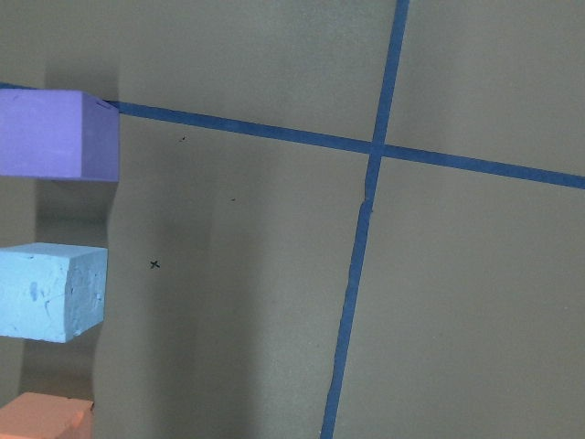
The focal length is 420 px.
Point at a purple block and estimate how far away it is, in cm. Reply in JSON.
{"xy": [54, 134], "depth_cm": 29.0}
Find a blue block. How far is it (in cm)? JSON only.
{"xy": [50, 291], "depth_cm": 29.6}
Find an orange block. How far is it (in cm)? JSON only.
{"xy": [45, 415], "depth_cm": 33.0}
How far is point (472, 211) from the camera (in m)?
0.347
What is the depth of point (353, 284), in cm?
35.0
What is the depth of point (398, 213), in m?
0.348
